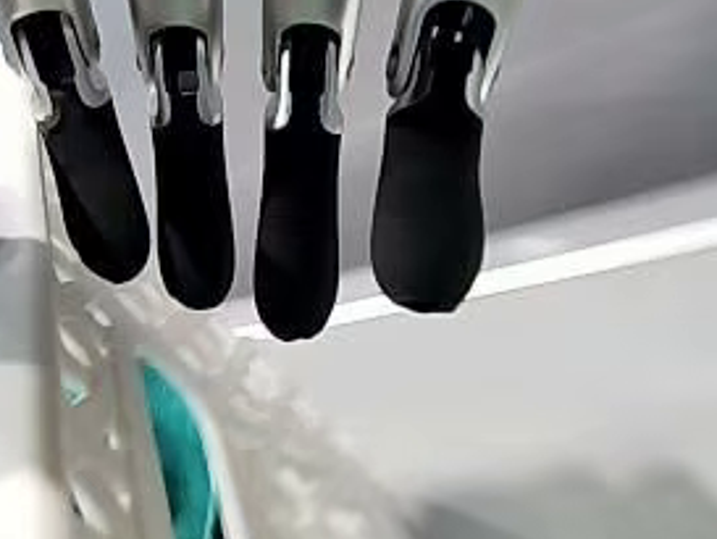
Query: Compute the depth of point (678, 32) in camera coordinates. Tell me briefly.
Result: Roughly 427 millimetres from the viewpoint.
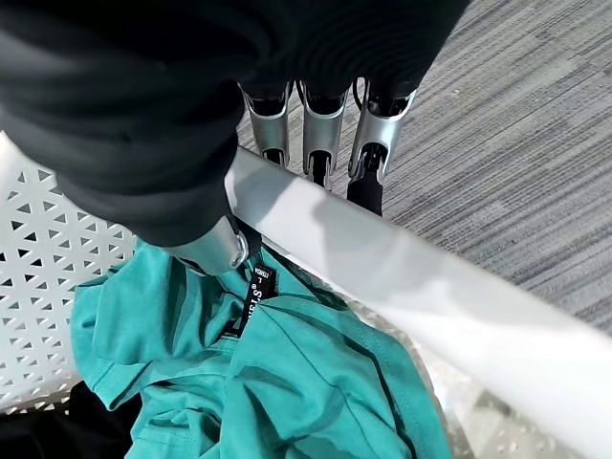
Query: Compute the depth of point (582, 254) in camera coordinates. Tell me briefly.
Result: Roughly 585 millimetres from the viewpoint.
